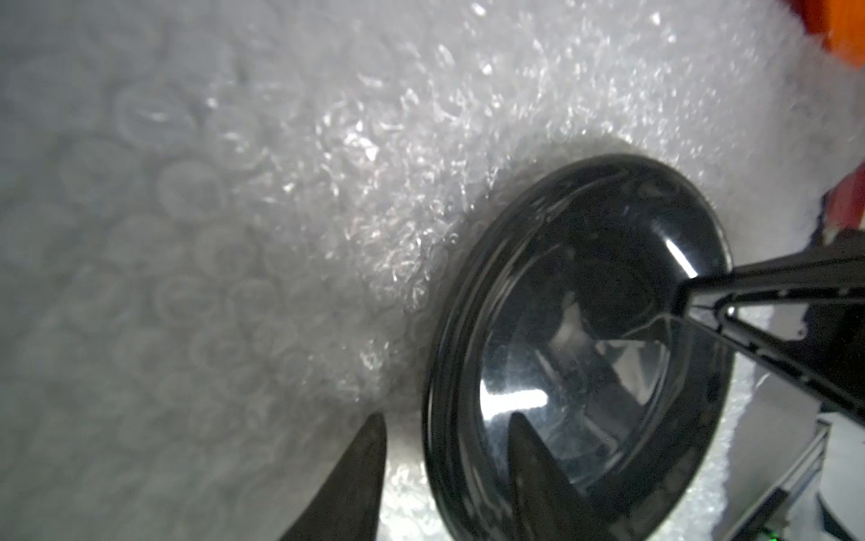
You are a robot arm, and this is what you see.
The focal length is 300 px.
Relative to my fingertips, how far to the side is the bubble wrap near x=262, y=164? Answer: Left by 42 millimetres.
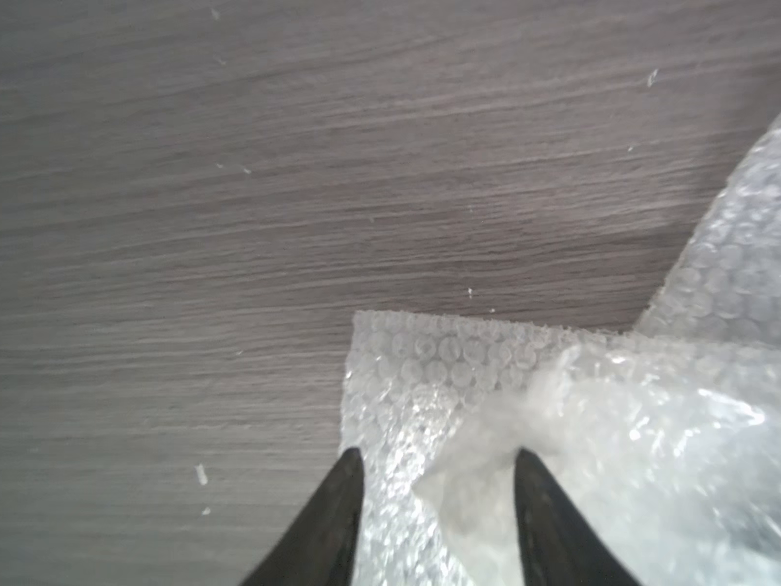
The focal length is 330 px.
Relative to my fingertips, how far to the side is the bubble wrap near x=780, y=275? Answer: Right by 130 millimetres.
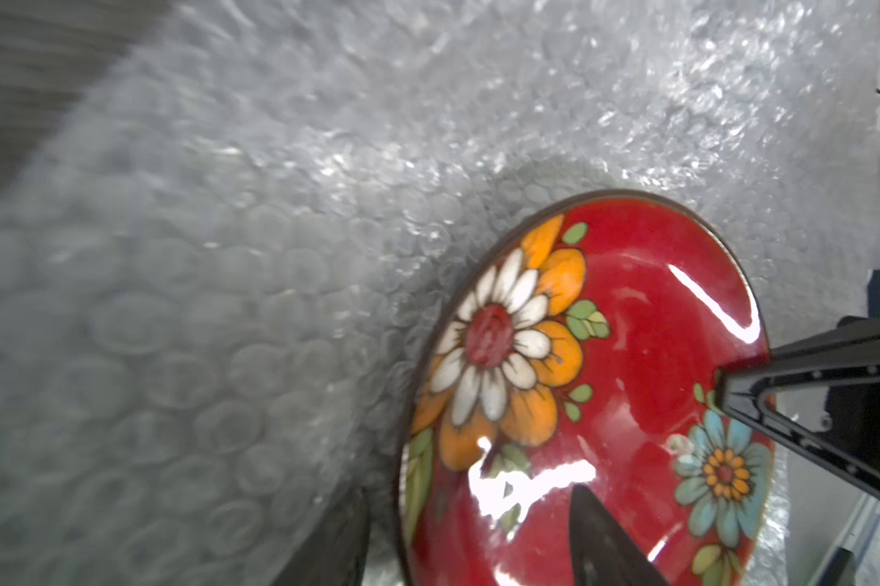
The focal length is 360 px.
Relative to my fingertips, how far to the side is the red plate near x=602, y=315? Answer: Right by 54 millimetres.
